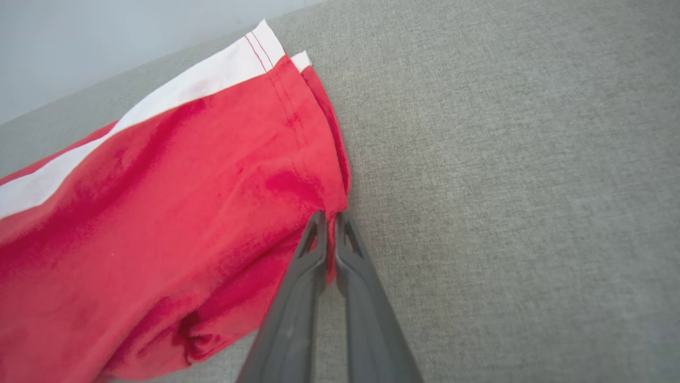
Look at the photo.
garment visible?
Yes.
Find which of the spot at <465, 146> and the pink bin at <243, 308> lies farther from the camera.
No pink bin in view, so I can't say.
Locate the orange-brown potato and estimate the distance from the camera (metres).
The camera can't see the orange-brown potato from here.
